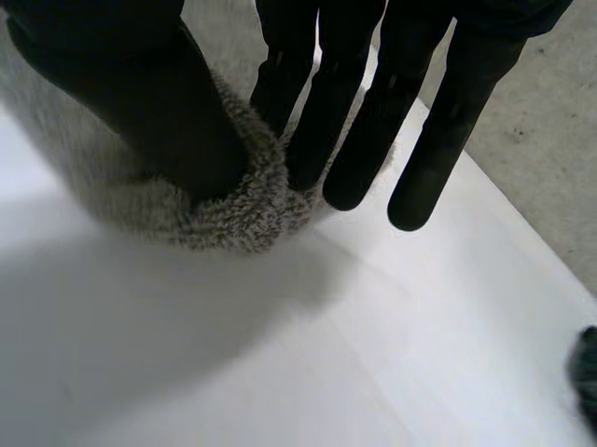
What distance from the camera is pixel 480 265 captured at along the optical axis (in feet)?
1.046

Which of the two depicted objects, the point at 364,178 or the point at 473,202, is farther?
the point at 473,202

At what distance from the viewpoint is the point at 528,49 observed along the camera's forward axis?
54.3 centimetres

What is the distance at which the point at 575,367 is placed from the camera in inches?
11.79

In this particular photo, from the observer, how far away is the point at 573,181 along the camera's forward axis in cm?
54.0

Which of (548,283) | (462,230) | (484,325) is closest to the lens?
(484,325)

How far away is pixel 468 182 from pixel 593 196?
8.33 inches

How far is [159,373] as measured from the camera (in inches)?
4.24

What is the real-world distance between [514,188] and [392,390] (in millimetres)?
540

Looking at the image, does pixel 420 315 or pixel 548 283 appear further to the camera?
pixel 548 283

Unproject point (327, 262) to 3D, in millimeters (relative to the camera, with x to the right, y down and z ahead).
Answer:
(17, 21, 189)

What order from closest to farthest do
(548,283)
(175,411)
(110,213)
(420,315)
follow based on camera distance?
1. (175,411)
2. (110,213)
3. (420,315)
4. (548,283)

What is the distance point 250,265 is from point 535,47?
1.973ft

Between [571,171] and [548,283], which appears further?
[571,171]

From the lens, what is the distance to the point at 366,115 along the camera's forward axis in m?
0.130

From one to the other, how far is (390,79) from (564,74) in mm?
556

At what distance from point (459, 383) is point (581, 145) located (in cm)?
50.5

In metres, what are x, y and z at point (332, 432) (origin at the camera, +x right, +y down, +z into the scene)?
(0.013, 0.076, 0.131)

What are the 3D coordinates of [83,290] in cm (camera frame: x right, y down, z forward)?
(-6.3, 2.1, 10.9)

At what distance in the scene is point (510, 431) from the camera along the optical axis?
0.646ft

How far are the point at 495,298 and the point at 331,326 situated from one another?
0.644 ft

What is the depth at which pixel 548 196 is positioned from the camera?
561 millimetres

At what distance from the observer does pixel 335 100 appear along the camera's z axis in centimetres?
13.0
